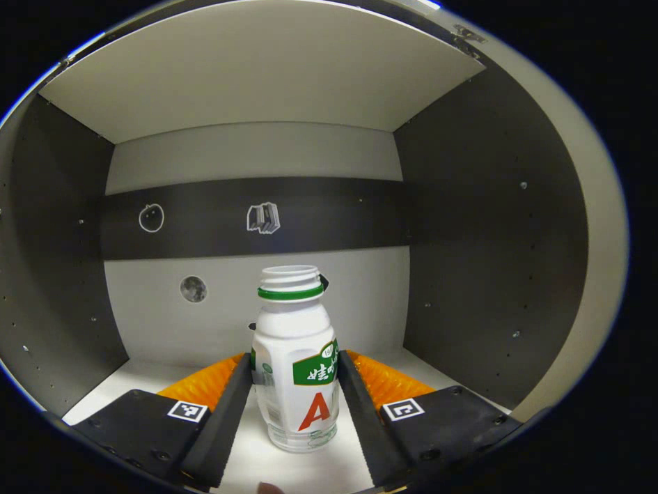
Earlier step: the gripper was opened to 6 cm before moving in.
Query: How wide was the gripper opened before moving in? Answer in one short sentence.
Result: The gripper was opened to 6 cm.
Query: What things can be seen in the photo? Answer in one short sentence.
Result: A plastic bottle is between black and orange gripper fingers bearing square markers, inside a box-like space with dark side walls and a few stickers on the back.
Query: Does the spot at pixel (x=131, y=228) fall at a range of less than 3.6 inches from the camera?
Result: No
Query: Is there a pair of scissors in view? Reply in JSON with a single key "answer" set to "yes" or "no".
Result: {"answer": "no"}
Query: Camera distance of the spot at pixel (x=446, y=352)?
Result: 9.8 inches from the camera.
Query: The white bottle seen at (x=295, y=322): less than 2.9 inches from camera?
Result: No
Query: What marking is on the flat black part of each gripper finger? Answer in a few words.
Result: A square black-and-white marker
